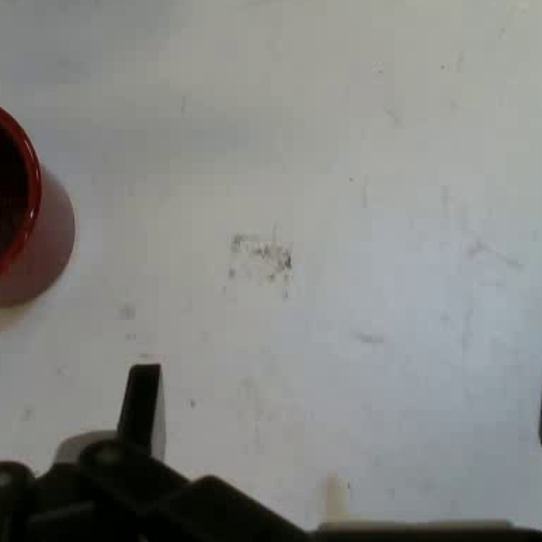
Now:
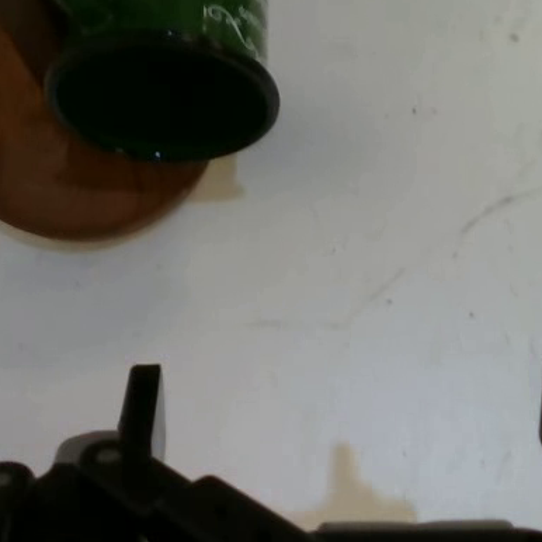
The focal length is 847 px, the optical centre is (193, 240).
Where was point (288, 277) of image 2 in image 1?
out of view
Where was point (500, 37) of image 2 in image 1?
out of view
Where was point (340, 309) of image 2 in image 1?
out of view
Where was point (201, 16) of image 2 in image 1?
out of view
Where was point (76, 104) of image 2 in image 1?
out of view
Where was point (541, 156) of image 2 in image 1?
out of view
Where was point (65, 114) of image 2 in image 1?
out of view
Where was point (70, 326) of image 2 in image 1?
[98, 37]
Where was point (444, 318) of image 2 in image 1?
out of view
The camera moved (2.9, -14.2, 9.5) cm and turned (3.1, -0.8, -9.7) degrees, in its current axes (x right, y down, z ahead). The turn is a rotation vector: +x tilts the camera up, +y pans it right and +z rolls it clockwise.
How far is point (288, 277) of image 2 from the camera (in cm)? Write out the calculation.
In image 1: out of view, so can't triangulate
Depth ~ 40.9 cm
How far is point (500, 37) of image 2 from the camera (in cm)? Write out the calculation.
In image 1: out of view, so can't triangulate
Depth ~ 42.8 cm
